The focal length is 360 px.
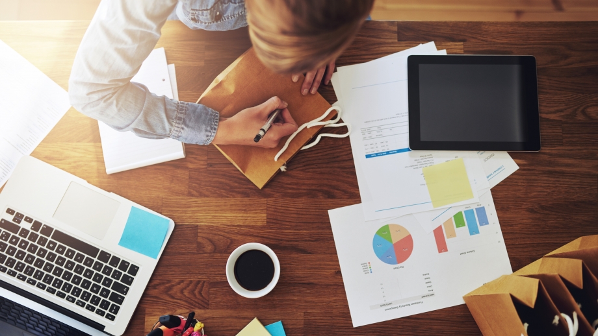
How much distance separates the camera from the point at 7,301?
748 millimetres

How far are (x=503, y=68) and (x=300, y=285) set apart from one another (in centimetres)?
69

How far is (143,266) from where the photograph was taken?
81 cm

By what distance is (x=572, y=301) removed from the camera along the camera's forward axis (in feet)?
2.11

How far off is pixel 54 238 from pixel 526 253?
3.47ft

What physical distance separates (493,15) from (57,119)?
1.55 m

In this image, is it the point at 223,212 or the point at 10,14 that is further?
the point at 10,14

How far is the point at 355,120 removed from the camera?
862 millimetres

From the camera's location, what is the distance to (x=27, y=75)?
87 centimetres

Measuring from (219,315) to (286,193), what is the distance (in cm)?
31

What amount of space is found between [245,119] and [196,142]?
122 mm

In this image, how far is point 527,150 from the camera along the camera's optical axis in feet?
2.76

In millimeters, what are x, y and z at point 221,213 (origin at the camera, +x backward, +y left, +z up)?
(-843, 178, -106)

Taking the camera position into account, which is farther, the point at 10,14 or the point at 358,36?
the point at 10,14

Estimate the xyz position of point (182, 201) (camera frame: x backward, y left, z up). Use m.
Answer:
(-0.85, 0.27, -0.08)

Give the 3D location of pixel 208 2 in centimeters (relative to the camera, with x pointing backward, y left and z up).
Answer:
(-80, 20, 36)

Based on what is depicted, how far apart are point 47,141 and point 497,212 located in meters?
1.07

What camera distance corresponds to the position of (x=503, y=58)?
0.85 meters

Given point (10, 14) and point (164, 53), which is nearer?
point (164, 53)

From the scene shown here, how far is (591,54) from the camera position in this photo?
0.88 m

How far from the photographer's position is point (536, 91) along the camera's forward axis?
33.3 inches
